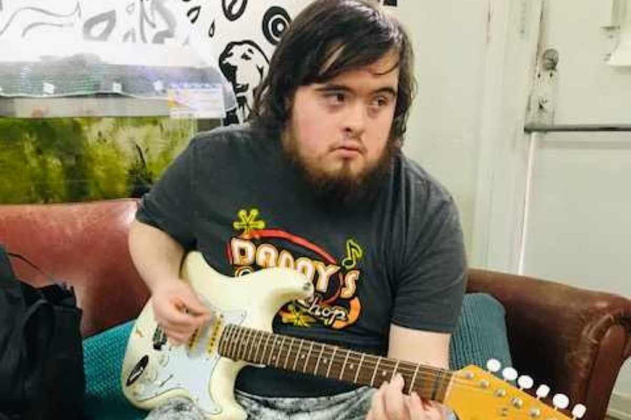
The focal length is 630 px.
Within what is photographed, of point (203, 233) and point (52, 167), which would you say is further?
point (52, 167)

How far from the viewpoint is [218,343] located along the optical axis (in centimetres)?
116

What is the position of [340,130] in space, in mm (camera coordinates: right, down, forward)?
(44, -139, 1110)

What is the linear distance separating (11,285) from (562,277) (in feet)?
6.07

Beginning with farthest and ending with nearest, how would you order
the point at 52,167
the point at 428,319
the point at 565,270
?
the point at 565,270 > the point at 52,167 > the point at 428,319

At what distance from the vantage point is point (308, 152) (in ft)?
3.84

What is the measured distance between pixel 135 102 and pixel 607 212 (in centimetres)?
159

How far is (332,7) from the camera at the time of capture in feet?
3.72

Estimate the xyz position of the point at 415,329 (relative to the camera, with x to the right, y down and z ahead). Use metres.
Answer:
(0.17, 0.21, 1.09)

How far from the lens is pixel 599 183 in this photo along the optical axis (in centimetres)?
216

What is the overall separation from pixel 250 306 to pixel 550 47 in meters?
1.65

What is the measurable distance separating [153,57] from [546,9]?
1.39 meters

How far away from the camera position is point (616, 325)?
1.26 meters

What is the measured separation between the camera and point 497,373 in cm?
121

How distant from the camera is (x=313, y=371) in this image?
3.50 feet

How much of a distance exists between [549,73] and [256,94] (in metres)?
1.33

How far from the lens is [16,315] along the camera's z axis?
1.17 meters

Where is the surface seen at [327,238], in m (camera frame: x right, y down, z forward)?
(0.02, 0.05, 1.17)

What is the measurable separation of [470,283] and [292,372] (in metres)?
0.61

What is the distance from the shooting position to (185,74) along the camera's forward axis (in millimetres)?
1924

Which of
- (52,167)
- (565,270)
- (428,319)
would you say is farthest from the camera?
(565,270)

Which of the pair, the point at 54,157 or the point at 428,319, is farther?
the point at 54,157

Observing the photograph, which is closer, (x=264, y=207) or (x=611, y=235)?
(x=264, y=207)
